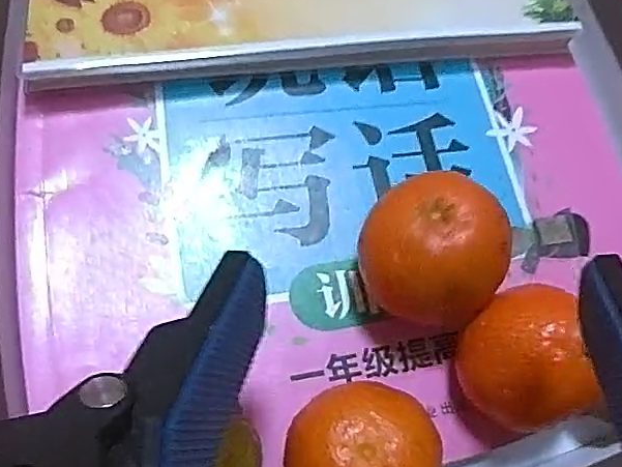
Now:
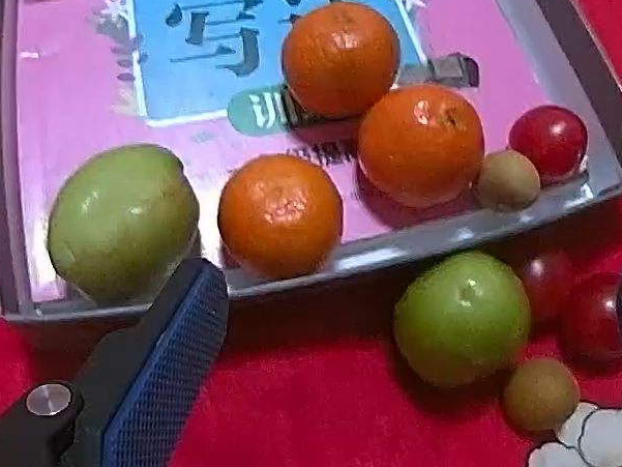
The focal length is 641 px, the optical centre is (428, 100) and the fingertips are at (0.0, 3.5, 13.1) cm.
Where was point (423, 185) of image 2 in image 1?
[537, 419]
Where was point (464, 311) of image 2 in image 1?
out of view
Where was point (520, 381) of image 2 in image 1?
out of view
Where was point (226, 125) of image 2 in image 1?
[287, 314]
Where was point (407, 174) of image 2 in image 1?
[520, 409]
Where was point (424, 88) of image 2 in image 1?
[535, 285]
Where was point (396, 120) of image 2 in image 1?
[506, 339]
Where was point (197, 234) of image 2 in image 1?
out of view
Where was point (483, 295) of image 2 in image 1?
out of view
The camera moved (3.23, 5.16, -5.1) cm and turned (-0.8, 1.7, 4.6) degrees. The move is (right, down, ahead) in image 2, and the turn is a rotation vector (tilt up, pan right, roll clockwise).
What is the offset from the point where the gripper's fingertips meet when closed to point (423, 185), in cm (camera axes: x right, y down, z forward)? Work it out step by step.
Same point in image 1: (537, 419)
Lens distortion: too large to triangulate
Depth ≈ 20.5 cm
Right of the camera = (x - centre x) × depth / focal length = (423 - 428) × 20.5 / 641 = -0.2 cm
Down from the camera = (y - centre y) × depth / focal length = (185 - 100) × 20.5 / 641 = 2.7 cm
From the fingertips = (right, down, depth) - fingertips = (-0.2, 2.7, 20.5) - (0.0, 3.5, 13.1) = (-0.2, -0.8, 7.4) cm
Is that point where the fingertips would close? no
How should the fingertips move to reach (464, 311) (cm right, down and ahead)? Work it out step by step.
Same point in image 1: out of view, so can't triangulate
Depth ≈ 17.5 cm
Right of the camera ≈ 1.0 cm
Down from the camera ≈ 6.0 cm
From the fingertips = (right, down, depth) - fingertips = (1.0, 6.0, 17.5) - (0.0, 3.5, 13.1) = (1.0, 2.5, 4.4) cm
Is that point where the fingertips would close? no
